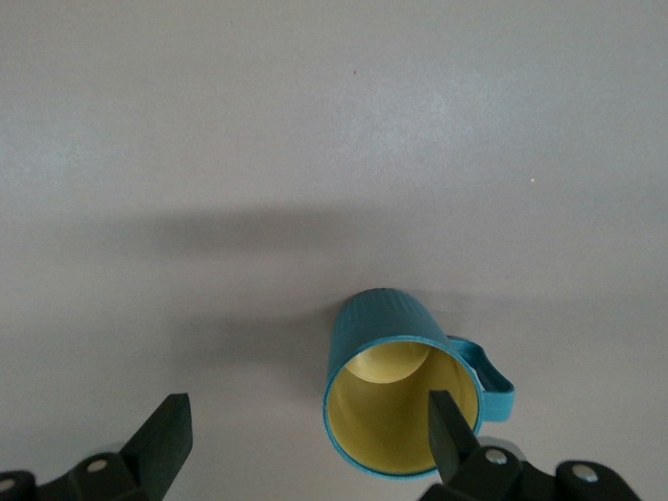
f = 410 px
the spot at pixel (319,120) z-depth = 26 centimeters
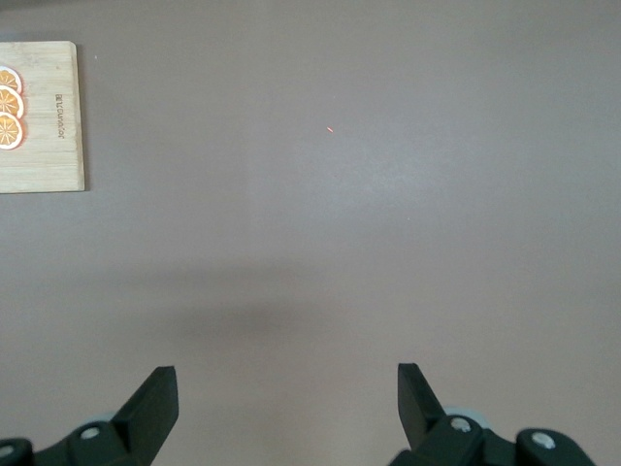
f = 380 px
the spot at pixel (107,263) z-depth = 63 centimeters
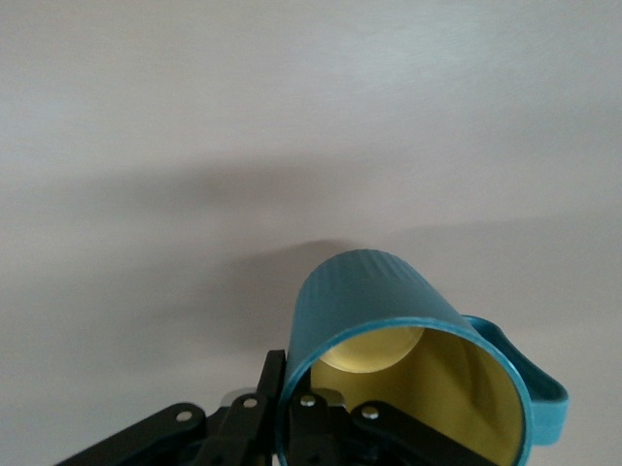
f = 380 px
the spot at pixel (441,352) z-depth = 19 centimeters
